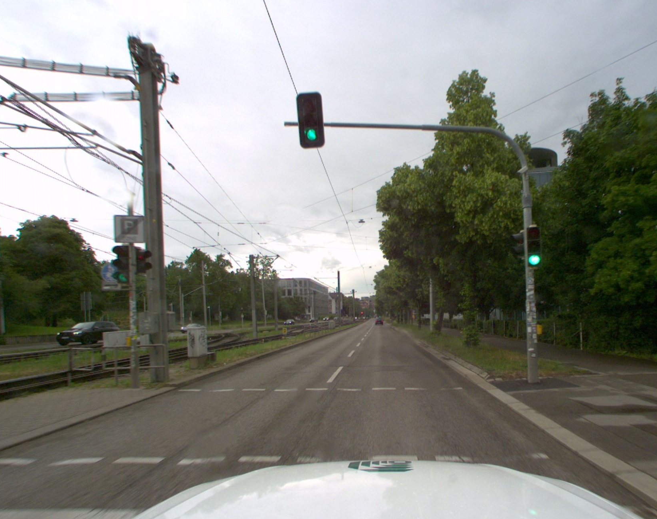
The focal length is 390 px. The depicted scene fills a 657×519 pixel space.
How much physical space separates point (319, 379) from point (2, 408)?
5779mm

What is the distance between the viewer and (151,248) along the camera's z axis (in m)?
9.59

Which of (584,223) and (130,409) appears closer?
(130,409)

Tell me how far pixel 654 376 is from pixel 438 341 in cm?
1239

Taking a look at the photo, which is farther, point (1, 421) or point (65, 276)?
point (65, 276)

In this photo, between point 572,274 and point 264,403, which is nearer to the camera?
point 264,403

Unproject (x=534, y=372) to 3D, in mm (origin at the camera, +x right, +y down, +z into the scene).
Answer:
(4813, 2554, 8210)

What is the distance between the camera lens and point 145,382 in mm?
9195

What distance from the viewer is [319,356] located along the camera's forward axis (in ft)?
48.6

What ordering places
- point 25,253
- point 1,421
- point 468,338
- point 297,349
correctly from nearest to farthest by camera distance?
point 1,421 → point 468,338 → point 297,349 → point 25,253

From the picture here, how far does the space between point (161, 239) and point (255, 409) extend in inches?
218

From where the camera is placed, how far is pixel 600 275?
9.91 m

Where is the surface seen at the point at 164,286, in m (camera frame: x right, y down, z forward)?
(-3.92, 0.70, 10.04)

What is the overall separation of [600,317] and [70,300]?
171 feet

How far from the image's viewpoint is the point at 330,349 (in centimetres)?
1856

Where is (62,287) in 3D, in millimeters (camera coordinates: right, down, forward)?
(-28919, 3416, 46656)

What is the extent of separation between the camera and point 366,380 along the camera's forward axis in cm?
902

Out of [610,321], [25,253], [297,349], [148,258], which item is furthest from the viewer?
[25,253]

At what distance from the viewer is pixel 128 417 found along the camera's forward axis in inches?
242

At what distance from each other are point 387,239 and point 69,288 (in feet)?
142

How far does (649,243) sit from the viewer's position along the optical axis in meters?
9.04

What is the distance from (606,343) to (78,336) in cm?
3406

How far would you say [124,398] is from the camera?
758 centimetres
